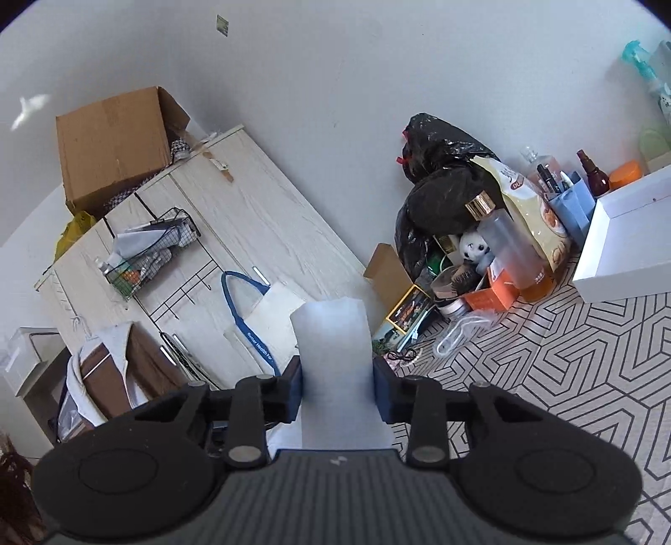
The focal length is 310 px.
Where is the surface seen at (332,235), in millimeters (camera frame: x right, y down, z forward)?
(-20, -213, 1242)

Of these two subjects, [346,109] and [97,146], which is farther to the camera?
[97,146]

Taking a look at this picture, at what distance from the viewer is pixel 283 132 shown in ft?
3.436

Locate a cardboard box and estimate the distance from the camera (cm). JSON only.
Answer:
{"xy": [114, 143], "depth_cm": 92.0}

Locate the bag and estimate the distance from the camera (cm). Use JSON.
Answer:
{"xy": [331, 331], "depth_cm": 12.4}

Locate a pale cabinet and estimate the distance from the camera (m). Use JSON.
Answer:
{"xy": [251, 218], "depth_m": 1.152}

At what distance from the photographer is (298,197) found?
4.042ft

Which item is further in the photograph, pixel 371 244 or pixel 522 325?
pixel 371 244

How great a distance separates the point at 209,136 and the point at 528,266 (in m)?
1.294

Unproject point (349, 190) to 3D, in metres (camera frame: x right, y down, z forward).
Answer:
(0.039, -0.326, 1.007)

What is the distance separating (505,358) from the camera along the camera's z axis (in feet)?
1.208

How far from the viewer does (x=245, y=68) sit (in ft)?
2.987

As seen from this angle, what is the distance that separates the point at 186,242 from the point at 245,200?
308 mm

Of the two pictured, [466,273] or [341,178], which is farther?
[341,178]

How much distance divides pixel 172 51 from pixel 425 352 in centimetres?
183.9

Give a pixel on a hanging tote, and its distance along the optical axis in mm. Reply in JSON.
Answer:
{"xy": [269, 318], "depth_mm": 1017}

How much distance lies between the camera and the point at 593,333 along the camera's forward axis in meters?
0.256

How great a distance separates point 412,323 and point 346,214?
605 millimetres

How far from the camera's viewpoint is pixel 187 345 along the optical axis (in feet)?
3.127

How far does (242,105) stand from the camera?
1.102 meters

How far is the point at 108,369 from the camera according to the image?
2.716ft
